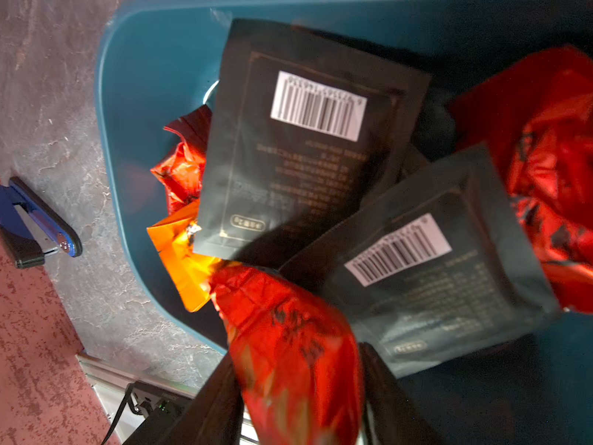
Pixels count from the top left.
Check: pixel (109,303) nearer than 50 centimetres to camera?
Yes.

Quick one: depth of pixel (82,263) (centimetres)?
36.7 centimetres.

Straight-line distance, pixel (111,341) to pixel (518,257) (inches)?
20.8 inches.

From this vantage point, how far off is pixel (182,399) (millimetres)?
347 millimetres.

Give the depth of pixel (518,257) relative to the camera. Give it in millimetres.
86 millimetres.

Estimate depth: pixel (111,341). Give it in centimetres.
41.0 centimetres.

